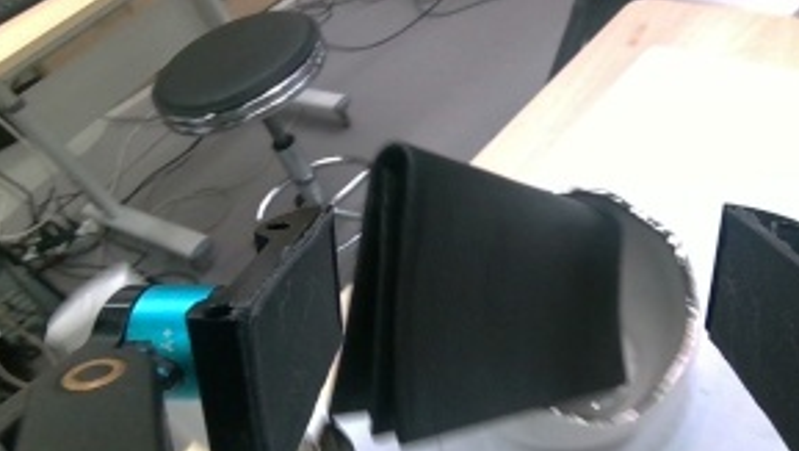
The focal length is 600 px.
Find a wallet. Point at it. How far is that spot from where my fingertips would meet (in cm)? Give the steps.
Where the fingertips would meet: pixel (524, 280), depth ≈ 11.4 cm
Wallet: pixel (482, 336), depth ≈ 22.1 cm
Forward = object depth - fingertip depth = 22.1 - 11.4 = 10.7 cm
Right of the fingertips ≈ -0.6 cm
Down from the fingertips ≈ 2.7 cm
Distance = √(forward² + right² + down²) = √(10.7² + (-0.6)² + 2.7²) = 11.1 cm
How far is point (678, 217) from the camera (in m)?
0.434
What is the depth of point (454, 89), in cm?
176.3
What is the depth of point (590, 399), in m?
0.289
